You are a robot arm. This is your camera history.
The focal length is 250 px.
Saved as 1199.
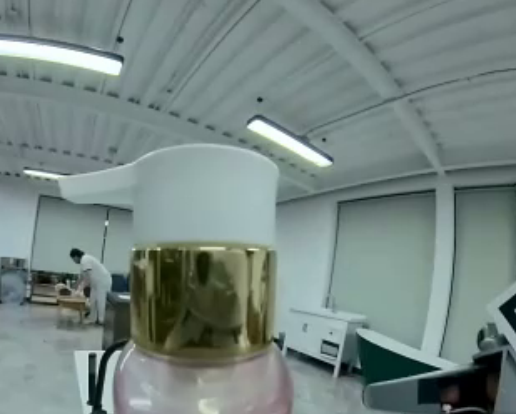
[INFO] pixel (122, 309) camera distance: 189 cm.
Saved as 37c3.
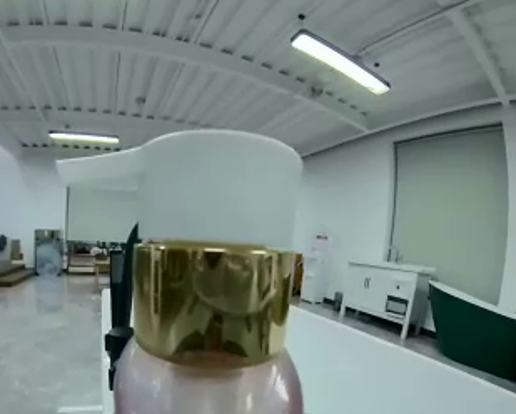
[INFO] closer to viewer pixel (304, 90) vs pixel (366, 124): Pixel (304, 90).
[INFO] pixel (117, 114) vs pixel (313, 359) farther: Pixel (117, 114).
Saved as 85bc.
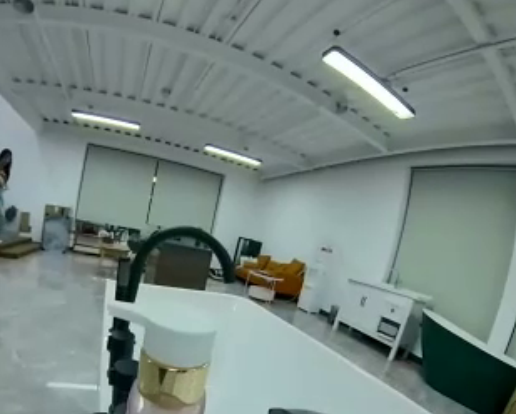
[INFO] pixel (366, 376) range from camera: 62 cm.
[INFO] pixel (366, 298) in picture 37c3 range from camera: 313 cm.
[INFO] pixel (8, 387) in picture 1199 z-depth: 96 cm.
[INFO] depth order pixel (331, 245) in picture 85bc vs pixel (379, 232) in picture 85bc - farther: Pixel (331, 245) in picture 85bc.
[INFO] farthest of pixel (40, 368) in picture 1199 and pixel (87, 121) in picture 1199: Pixel (87, 121) in picture 1199.
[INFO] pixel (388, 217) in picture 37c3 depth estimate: 375 cm.
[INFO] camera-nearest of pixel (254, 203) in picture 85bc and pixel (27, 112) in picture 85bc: Pixel (27, 112) in picture 85bc.
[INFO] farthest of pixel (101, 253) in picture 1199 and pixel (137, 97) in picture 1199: Pixel (101, 253) in picture 1199.
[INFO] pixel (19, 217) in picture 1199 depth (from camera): 401 cm.
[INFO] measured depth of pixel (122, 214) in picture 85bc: 487 cm.
